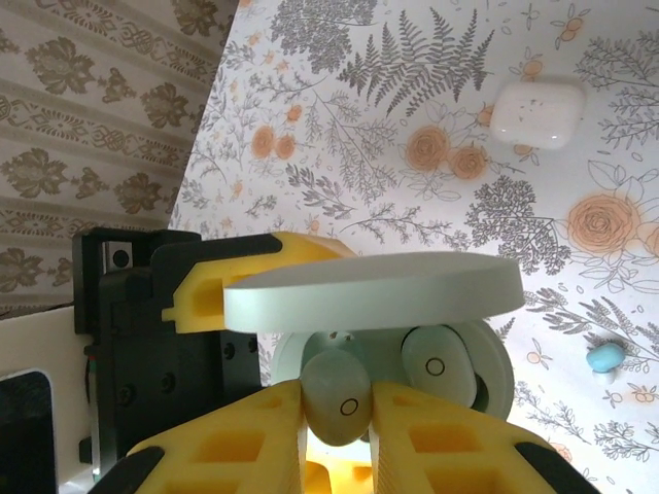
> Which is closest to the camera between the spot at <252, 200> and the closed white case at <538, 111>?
It looks like the closed white case at <538, 111> is nearer.
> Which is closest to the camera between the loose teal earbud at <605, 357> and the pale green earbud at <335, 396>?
It looks like the pale green earbud is nearer.
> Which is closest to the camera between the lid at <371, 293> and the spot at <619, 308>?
It looks like the lid at <371, 293> is nearer.
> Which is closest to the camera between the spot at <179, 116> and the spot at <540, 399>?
It looks like the spot at <540, 399> is nearer.
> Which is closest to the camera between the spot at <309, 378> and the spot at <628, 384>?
It looks like the spot at <309, 378> is nearer.
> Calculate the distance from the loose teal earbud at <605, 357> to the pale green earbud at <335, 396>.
Approximately 247 mm.
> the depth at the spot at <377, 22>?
About 396 mm from the camera.
